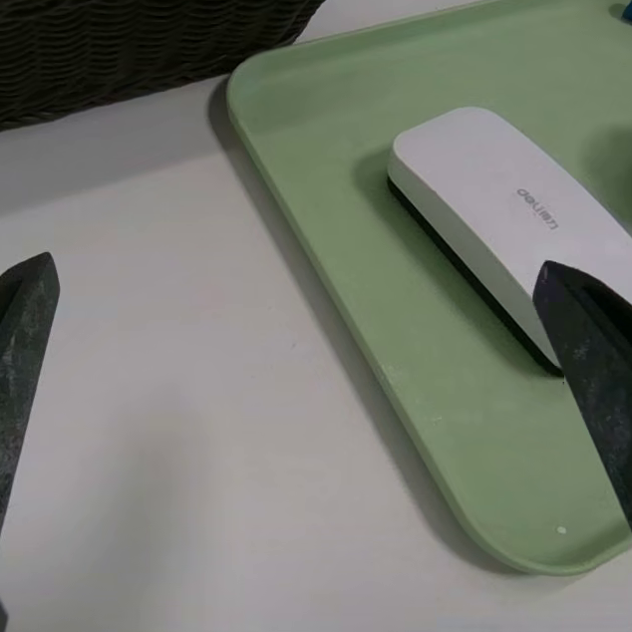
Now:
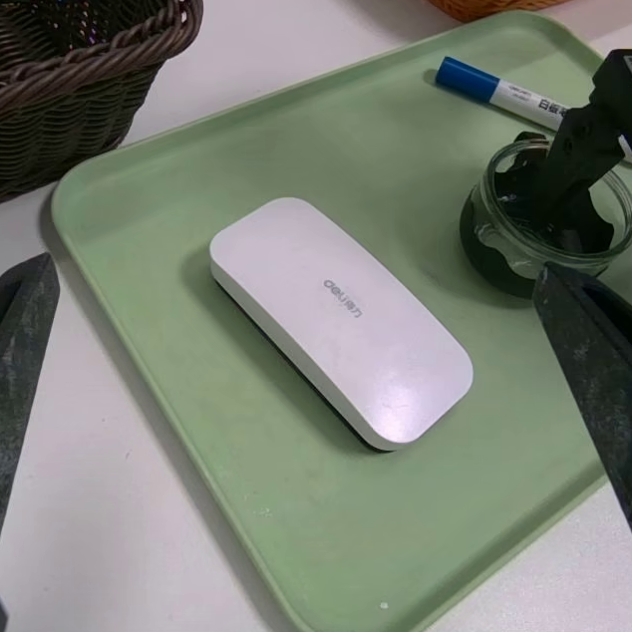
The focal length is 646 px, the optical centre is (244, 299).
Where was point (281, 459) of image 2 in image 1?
[455, 368]
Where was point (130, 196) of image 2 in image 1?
[302, 95]
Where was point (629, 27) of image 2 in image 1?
out of view
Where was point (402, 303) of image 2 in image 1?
[601, 222]
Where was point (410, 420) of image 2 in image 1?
hidden
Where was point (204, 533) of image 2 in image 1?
[372, 431]
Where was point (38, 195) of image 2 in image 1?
[209, 84]
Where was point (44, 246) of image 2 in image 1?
[212, 135]
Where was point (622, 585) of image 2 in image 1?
out of view
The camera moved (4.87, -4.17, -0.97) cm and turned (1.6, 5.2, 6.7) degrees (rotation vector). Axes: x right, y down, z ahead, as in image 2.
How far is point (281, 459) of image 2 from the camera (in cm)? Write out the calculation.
In image 1: (455, 368)
Lens distortion: small
Without the rotation = (455, 368) rotated by (-1.6, -5.2, -6.7) degrees = (400, 363)
Shift in x = 400 − 281 = 119 px
Pixels from centre = 400 − 244 = 156 px
Depth = (focal length × move right − pixels from centre × move ahead) / shift = (646 × 4.87 − 156 × (-0.97)) / 119 = (3146.02 − (-151.32)) / 119 = 3297.34 / 119 = 27.7 cm
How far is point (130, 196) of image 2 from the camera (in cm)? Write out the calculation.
In image 1: (302, 95)
Lens distortion: small
Without the rotation = (302, 95) rotated by (-1.6, -5.2, -6.7) degrees = (220, 113)
Shift in x = 220 − 130 = 90 px
Pixels from centre = 220 − 244 = -24 px
Depth = (focal length × move right − pixels from centre × move ahead) / shift = (646 × 4.87 − (-24) × (-0.97)) / 90 = (3146.02 − 23.28) / 90 = 3122.74 / 90 = 34.7 cm
